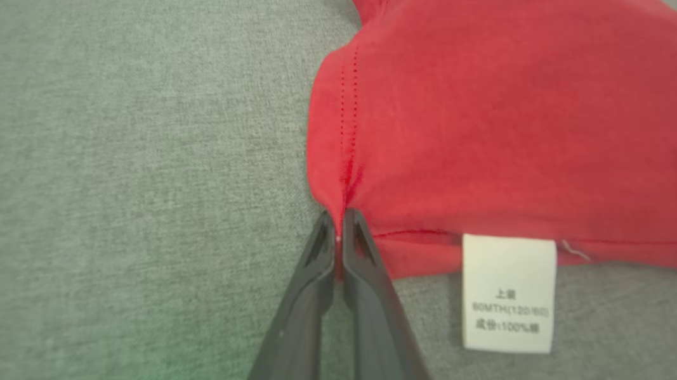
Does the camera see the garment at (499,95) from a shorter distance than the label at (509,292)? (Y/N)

N

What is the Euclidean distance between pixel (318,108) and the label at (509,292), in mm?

90

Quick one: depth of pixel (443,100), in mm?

113

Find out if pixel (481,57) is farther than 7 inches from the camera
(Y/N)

N

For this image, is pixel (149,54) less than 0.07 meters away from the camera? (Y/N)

N

